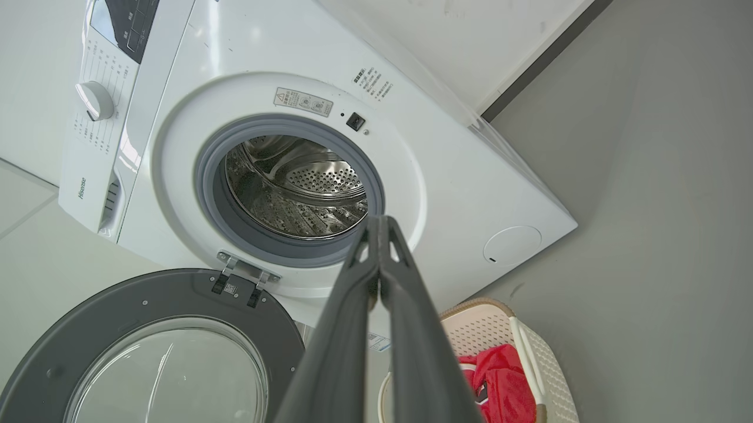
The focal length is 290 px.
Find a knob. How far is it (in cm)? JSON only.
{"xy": [92, 93], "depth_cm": 39.3}
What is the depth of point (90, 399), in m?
0.420
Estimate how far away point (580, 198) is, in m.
0.601
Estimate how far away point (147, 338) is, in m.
0.478
